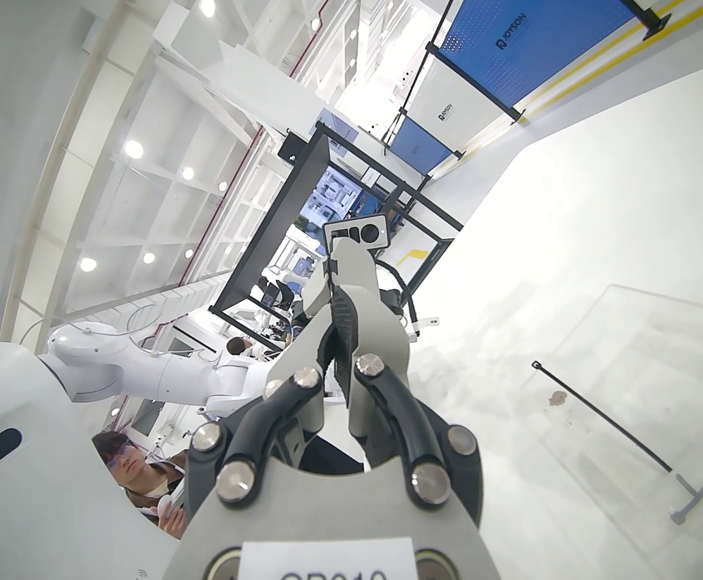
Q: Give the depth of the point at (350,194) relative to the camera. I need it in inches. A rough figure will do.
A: 107
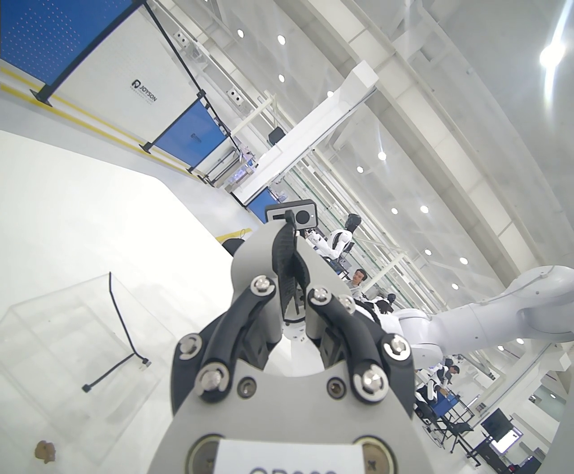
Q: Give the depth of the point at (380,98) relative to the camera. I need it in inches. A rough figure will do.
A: 144
